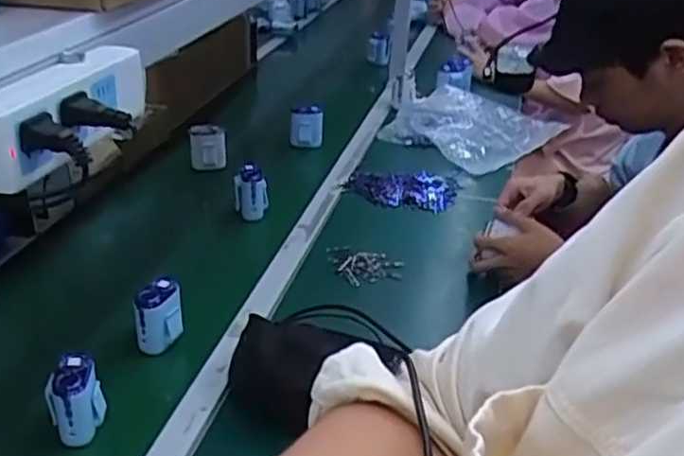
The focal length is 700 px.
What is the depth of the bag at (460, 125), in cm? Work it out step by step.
Edge pixels: (377, 137), (566, 125)
True span ≈ 40.8 cm
Span in pixels = √((566 - 377)² + (137 - 125)²) = 189 px
Depth = focal length × true span / span in pixels = 700 × 40.8 / 189 = 151.1 cm
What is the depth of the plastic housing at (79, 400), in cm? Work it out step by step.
Edge pixels: (63, 356), (87, 444)
True span ≈ 10.1 cm
Span in pixels = √((87 - 63)² + (444 - 356)²) = 91 px
Depth = focal length × true span / span in pixels = 700 × 10.1 / 91 = 77.7 cm
